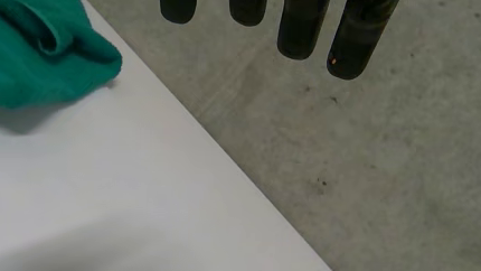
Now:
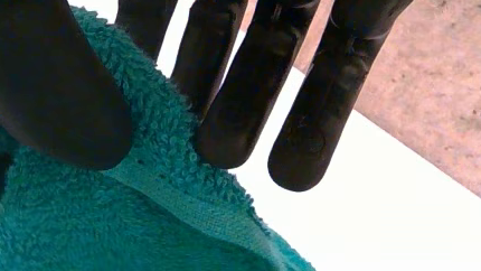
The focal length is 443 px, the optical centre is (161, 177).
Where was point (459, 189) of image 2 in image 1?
[297, 240]
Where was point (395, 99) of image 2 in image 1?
[264, 157]
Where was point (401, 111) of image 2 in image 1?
[266, 168]
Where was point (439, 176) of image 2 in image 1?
[284, 226]
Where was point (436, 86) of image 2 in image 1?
[294, 153]
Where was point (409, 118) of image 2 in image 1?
[272, 174]
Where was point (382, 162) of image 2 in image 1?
[238, 209]
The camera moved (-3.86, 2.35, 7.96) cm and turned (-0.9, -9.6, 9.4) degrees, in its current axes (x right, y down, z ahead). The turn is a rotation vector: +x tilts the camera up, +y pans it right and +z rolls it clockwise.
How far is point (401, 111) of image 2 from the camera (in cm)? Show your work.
Match in image 1: (266, 168)
Lens distortion: small
Corrected for the turn = (266, 168) rotated by (0.9, 9.6, -9.4) degrees = (344, 136)
Parallax in x = 344 − 401 = -57 px
Pixels from centre = 344 − 161 = 183 px
Depth = (focal length × move right − pixels from centre × move ahead) / parallax = (443 × (-3.86) − 183 × 7.96) / (-57) = (-1709.98 − 1456.68) / (-57) = -3166.66 / (-57) = 55.6 cm
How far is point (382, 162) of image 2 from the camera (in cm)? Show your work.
Match in image 1: (238, 209)
Lens distortion: small
Corrected for the turn = (238, 209) rotated by (0.9, 9.6, -9.4) degrees = (321, 183)
Parallax in x = 321 − 382 = -61 px
Pixels from centre = 321 − 161 = 160 px
Depth = (focal length × move right − pixels from centre × move ahead) / parallax = (443 × (-3.86) − 160 × 7.96) / (-61) = (-1709.98 − 1273.6) / (-61) = -2983.58 / (-61) = 48.9 cm
